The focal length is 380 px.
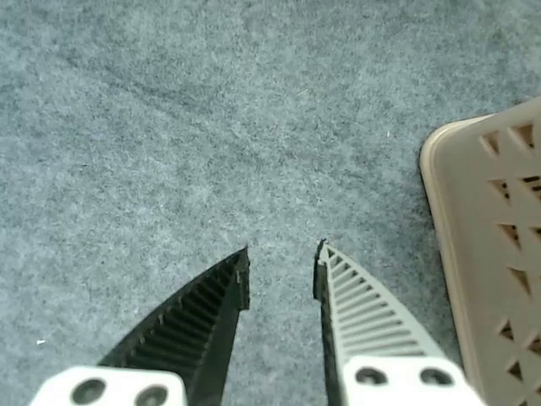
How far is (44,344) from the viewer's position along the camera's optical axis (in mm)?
169

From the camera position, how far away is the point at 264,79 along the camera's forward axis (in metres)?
0.173

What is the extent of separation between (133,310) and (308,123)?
11.5 cm

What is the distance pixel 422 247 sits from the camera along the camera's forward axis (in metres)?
0.175

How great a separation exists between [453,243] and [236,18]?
136 millimetres

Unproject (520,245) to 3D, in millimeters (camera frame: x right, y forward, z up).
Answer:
(76, 117, -13)

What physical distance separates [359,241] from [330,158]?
40mm

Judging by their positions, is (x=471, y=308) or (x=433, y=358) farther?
(x=471, y=308)

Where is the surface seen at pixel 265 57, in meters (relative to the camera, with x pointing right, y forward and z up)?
(-0.002, 0.174, 0.066)

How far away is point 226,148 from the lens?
0.567ft

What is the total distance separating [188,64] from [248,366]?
13.8 cm

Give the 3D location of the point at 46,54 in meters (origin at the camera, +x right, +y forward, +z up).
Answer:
(-0.099, 0.170, 0.066)

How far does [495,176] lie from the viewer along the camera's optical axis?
0.397 feet

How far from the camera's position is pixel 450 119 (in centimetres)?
17.6

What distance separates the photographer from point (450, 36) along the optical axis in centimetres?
17.6

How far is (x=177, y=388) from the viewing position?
7.2cm

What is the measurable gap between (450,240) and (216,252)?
0.327ft

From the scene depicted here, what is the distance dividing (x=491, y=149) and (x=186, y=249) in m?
0.125

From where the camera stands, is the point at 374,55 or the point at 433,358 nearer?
the point at 433,358

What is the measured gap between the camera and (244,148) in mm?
173
